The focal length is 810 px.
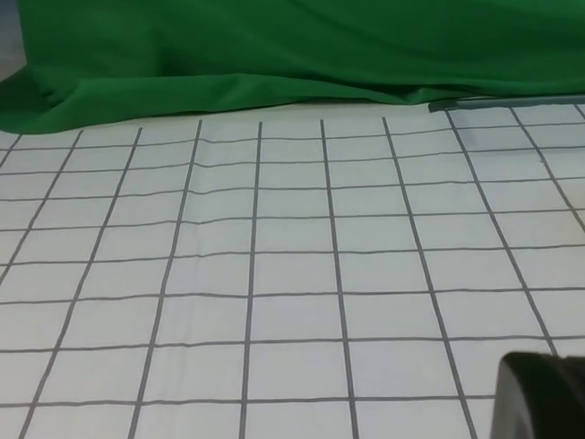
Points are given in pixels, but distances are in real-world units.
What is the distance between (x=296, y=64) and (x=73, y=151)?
0.615 feet

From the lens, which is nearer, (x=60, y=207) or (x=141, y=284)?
(x=141, y=284)

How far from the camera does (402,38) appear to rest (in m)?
0.62

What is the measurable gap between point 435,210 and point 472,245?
44 mm

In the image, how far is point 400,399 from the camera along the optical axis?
35.7 cm

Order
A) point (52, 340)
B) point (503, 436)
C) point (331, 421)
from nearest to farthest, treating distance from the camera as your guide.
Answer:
point (503, 436) → point (331, 421) → point (52, 340)

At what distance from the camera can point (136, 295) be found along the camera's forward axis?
0.43 metres

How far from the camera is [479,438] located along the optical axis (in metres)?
0.34

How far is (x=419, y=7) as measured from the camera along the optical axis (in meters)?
0.61

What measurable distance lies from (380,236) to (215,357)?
136mm

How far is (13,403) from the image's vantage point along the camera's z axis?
1.180ft

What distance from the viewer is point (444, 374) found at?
1.213 feet

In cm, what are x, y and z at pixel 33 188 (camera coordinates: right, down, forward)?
(-17.4, -2.1, 53.7)

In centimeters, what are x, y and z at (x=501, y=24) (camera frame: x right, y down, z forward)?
(15.7, -14.7, 61.5)

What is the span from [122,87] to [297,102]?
0.14 meters

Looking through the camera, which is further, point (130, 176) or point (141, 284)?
point (130, 176)

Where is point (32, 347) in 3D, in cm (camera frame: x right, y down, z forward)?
(-12.7, 6.3, 39.3)

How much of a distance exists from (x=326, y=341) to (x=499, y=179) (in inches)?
7.74

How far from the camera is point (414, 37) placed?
0.62 m

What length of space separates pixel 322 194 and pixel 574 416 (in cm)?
42.0

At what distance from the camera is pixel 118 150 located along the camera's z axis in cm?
58.2

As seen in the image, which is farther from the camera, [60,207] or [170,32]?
[170,32]

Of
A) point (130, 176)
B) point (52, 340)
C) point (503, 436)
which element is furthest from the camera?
point (130, 176)
